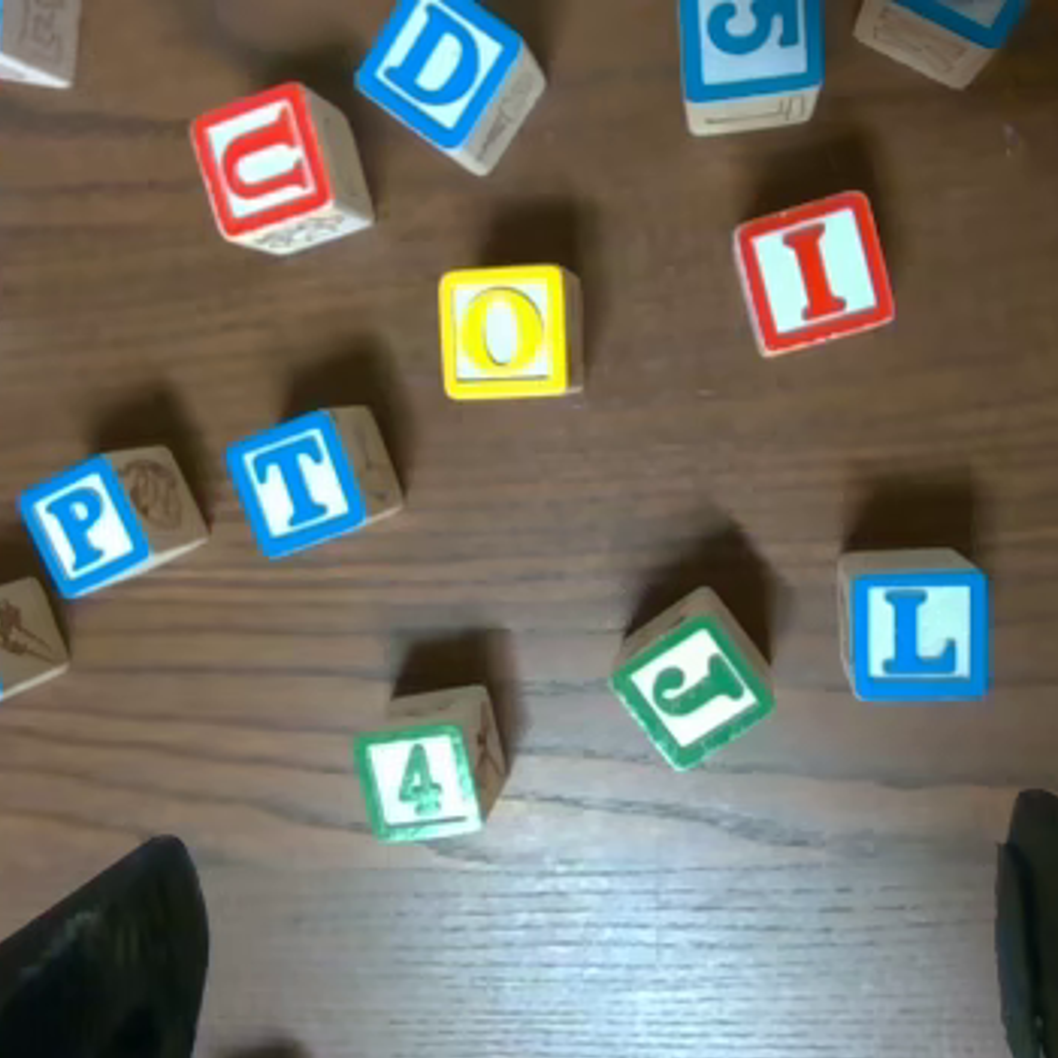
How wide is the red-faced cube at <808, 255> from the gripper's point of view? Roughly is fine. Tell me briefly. The red-faced cube at <808, 255> has a width of 1 inch.
